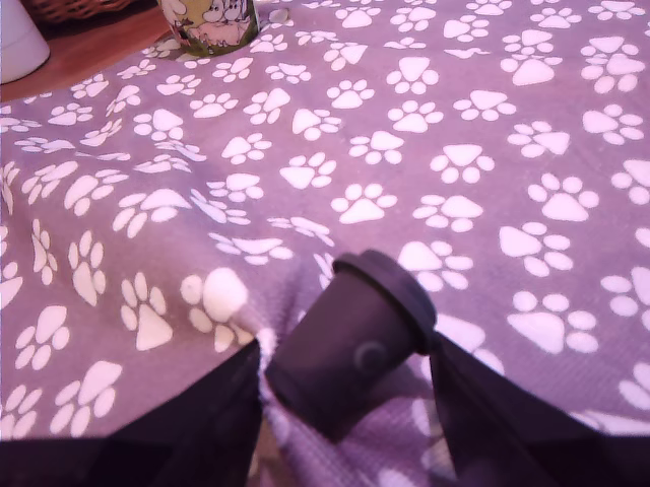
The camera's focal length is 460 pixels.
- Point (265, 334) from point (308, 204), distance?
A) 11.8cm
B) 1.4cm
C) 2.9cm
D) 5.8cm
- A)
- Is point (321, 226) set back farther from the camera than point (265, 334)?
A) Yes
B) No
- A)
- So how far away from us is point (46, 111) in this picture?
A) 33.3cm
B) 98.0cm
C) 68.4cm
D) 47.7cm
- A)
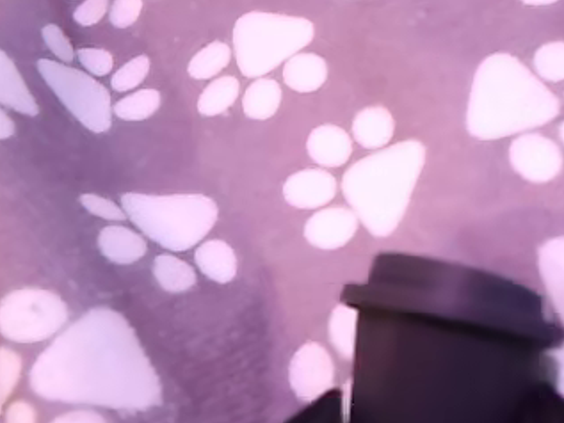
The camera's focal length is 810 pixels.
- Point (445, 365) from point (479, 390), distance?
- 0.6cm
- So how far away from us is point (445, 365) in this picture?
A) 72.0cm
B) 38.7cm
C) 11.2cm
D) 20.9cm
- C)
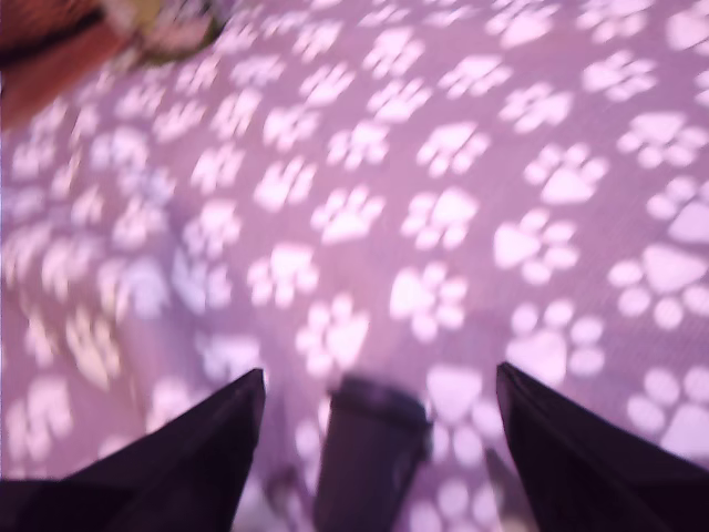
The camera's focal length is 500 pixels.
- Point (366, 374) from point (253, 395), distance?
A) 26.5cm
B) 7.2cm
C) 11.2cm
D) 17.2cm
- B)
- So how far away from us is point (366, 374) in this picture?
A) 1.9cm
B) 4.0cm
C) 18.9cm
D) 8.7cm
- C)
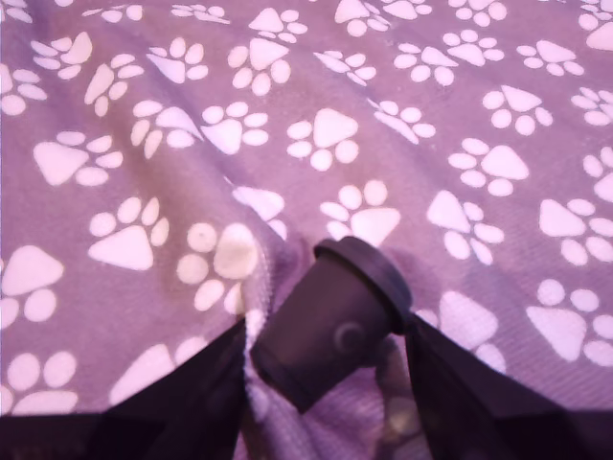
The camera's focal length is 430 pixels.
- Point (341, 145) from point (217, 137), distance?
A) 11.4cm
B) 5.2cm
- B)
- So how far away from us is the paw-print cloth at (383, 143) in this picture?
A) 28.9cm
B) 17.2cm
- B)
